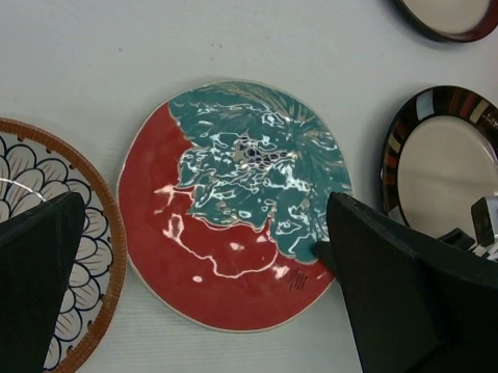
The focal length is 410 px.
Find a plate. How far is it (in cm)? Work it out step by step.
Pixel: (232, 170)
Edge pixels: (207, 325), (255, 83)
Size in pixels = √((255 − 207)² + (325 − 83)²) = 247 px
Real size ≈ 21.0 cm
Depth = focal length × real size ÷ size in pixels = 410 × 21.0 ÷ 247 = 34.9 cm
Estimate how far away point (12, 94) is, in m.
0.313
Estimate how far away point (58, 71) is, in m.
0.328
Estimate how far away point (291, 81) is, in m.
0.400
